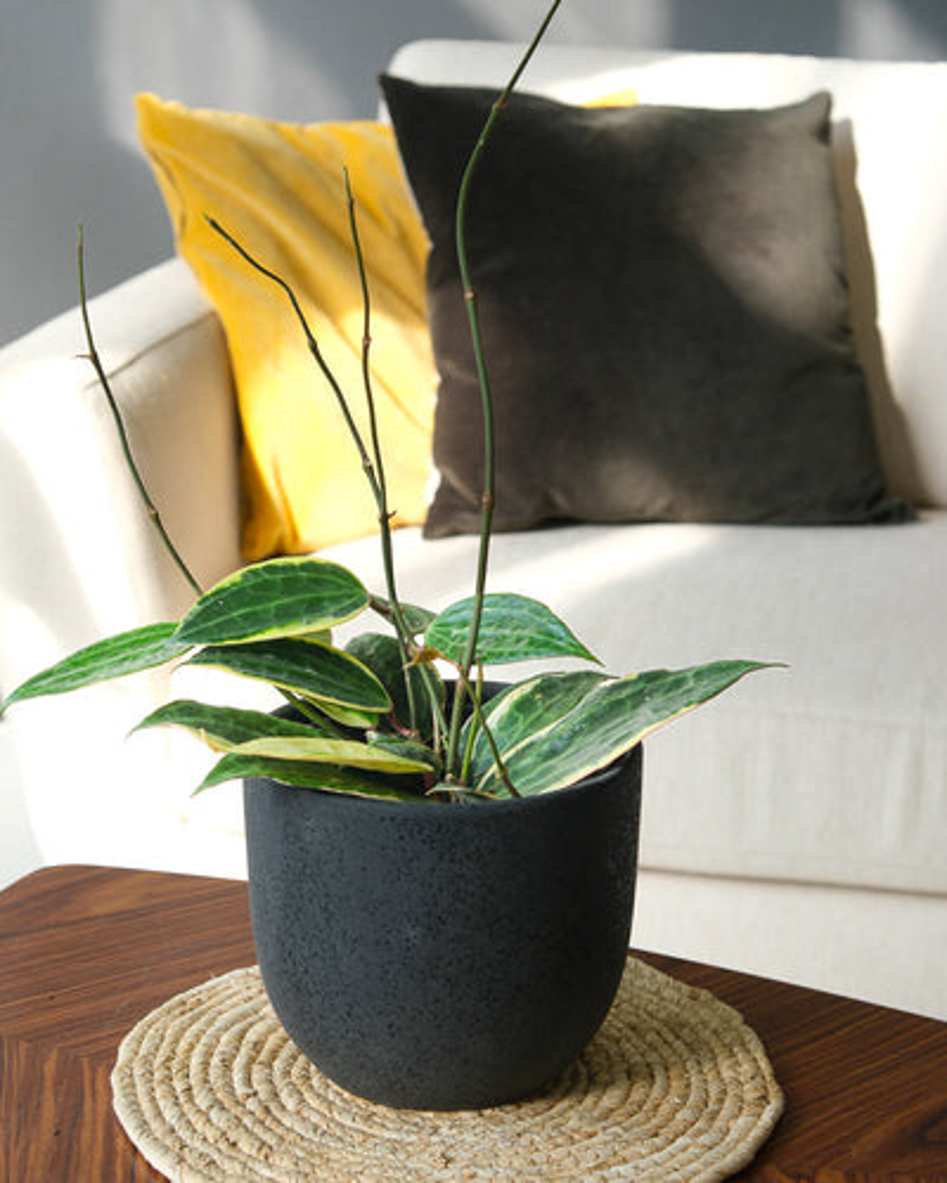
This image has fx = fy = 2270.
<question>Figure out the length of the plant stem at (377, 462).</question>
<answer>About 254 millimetres</answer>
<question>How much is the width of the speckled black planter?</question>
<answer>About 162 millimetres</answer>
<question>Quick one: the green leaf with white edge at (597, 725) or the yellow throw pillow at (327, 289), which is farther out from the camera?</question>
<answer>The yellow throw pillow</answer>
